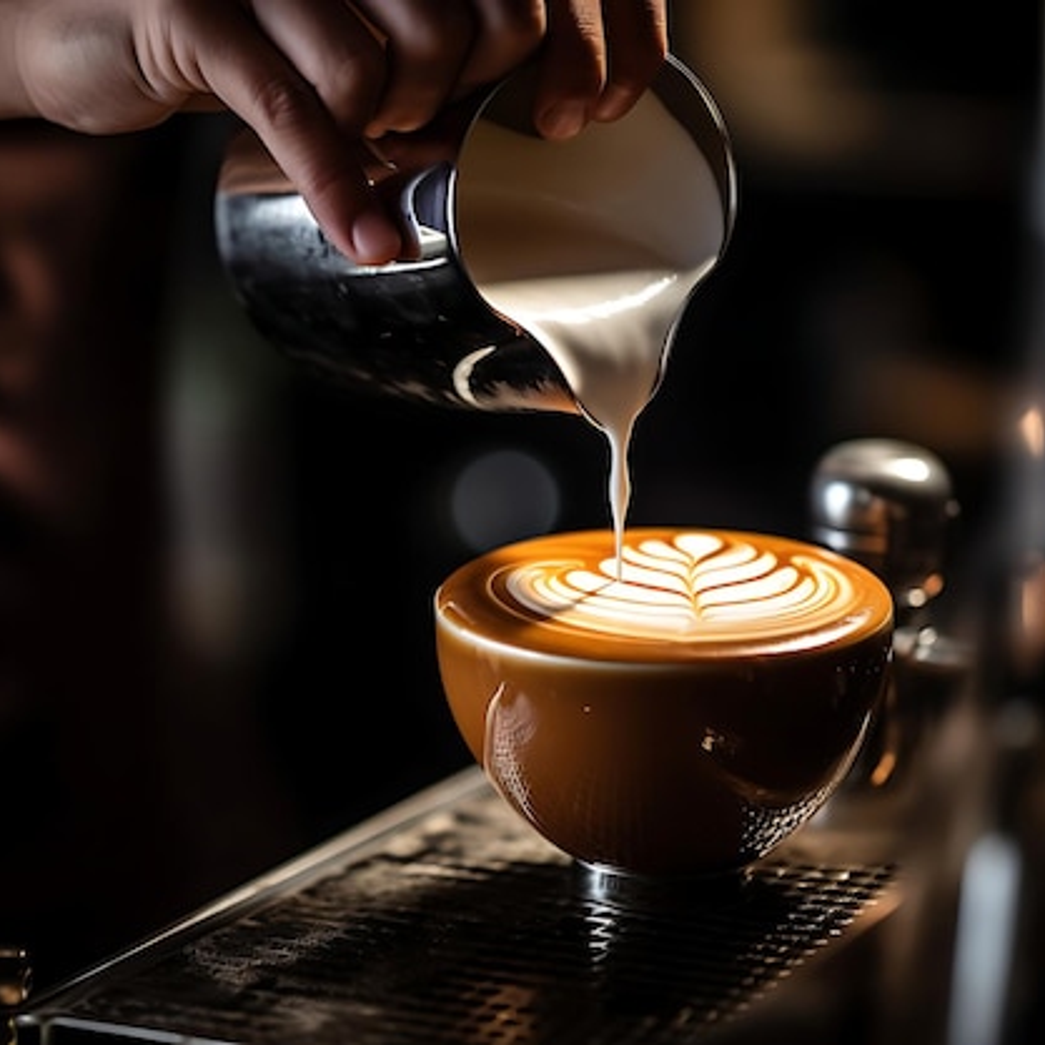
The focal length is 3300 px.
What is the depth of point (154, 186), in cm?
102.7
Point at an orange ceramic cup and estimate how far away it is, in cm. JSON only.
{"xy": [665, 690], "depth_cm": 71.7}
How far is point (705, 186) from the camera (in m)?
0.78
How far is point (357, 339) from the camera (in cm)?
78.4
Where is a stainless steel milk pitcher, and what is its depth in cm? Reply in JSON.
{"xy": [432, 276], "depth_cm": 74.3}
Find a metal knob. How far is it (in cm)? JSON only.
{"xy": [885, 512], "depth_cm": 82.7}
